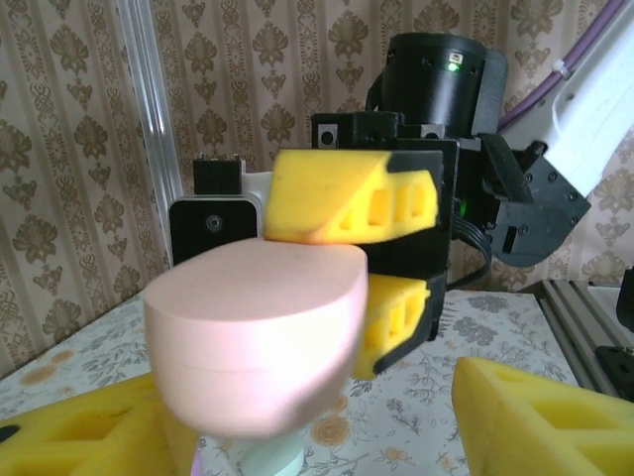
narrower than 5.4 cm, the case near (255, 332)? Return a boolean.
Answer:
true
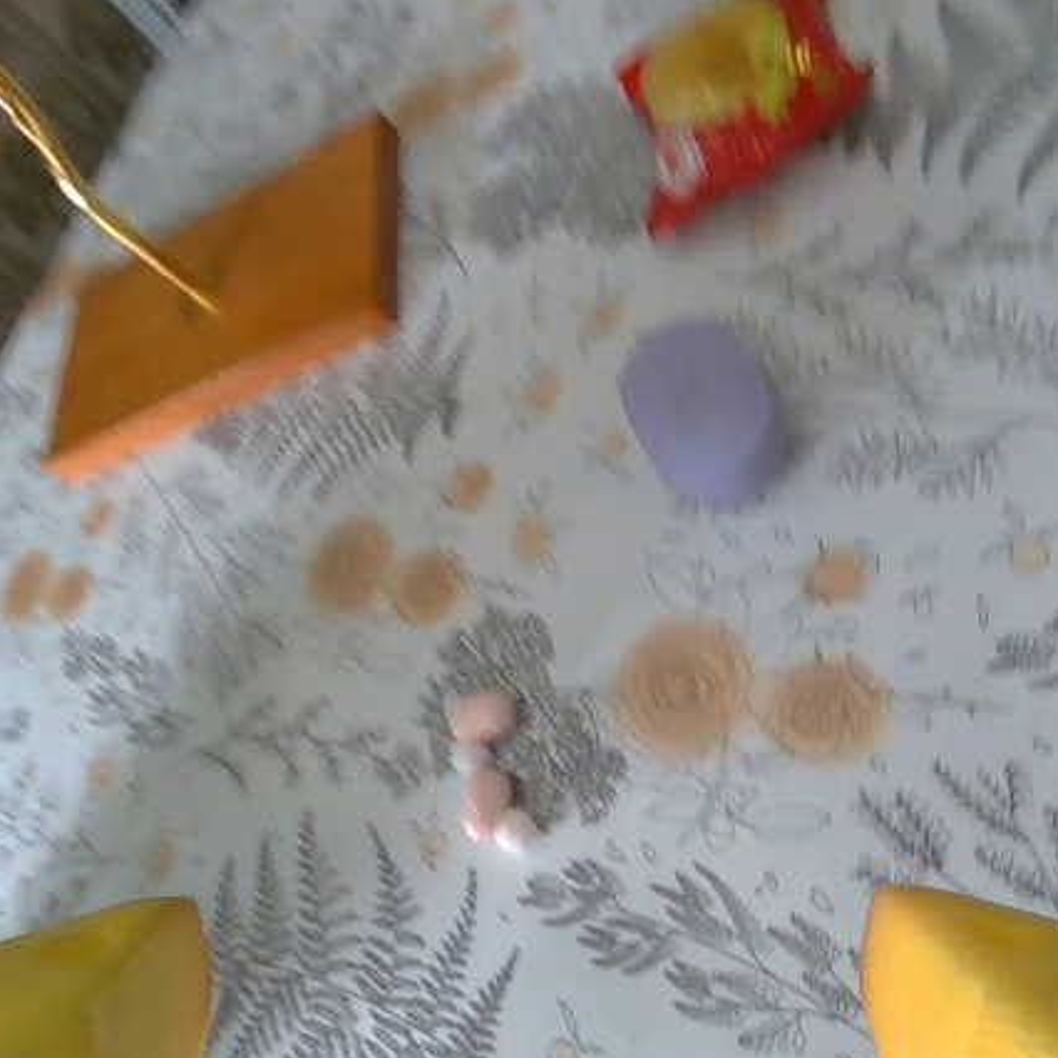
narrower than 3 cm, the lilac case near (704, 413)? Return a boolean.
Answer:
false
